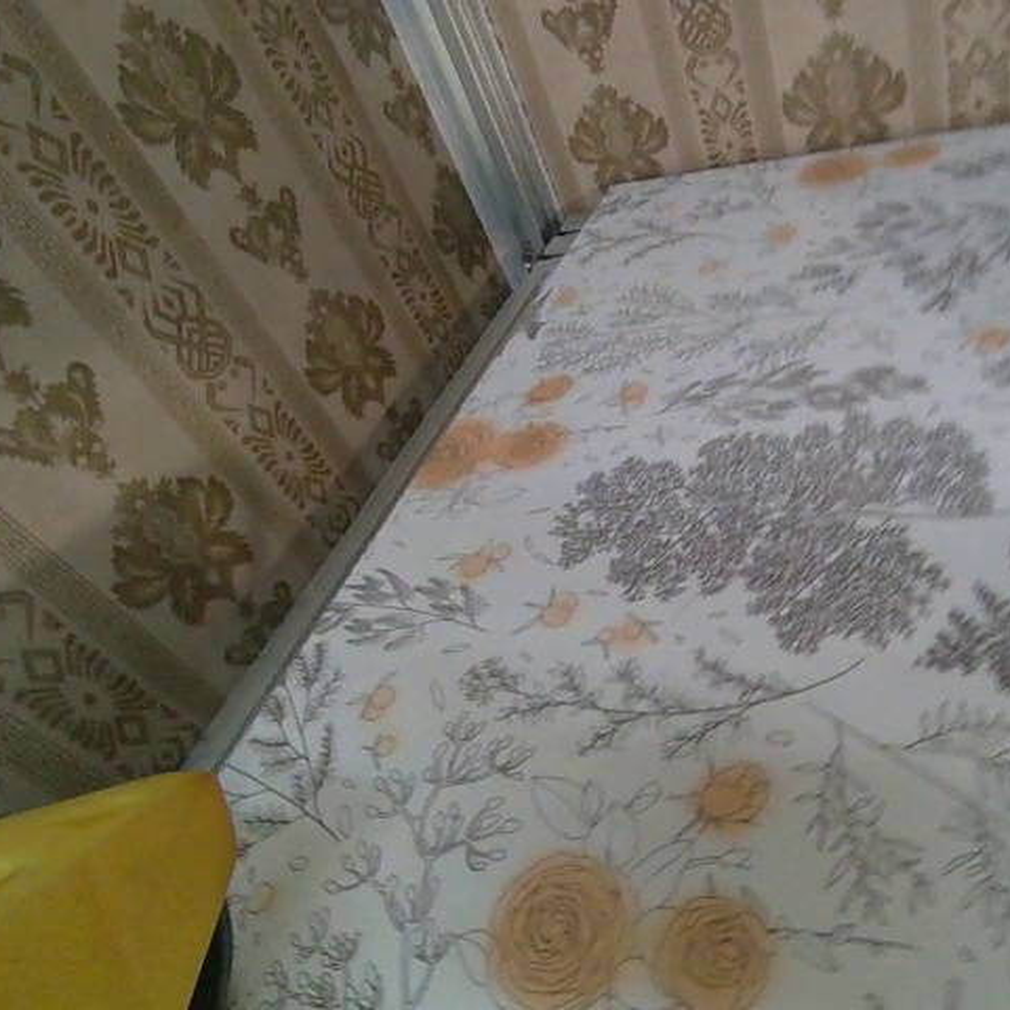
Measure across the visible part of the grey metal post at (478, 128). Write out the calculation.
Actual size ≈ 5.6 cm
Edge pixels: (444, 144), (523, 109)
Apparent size = sqrt((523 - 444)^2 + (144 - 109)^2) = 86 px
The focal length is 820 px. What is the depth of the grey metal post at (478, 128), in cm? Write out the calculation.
Depth = focal length * actual size / apparent size = 820 * 5.6 / 86 = 53.4 cm
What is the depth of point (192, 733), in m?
0.36
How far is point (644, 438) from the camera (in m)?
0.34
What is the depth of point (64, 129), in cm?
31.2
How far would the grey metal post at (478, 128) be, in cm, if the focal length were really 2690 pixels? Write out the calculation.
Depth = focal length * actual size / apparent size = 2690 * 5.6 / 86 = 175.2 cm
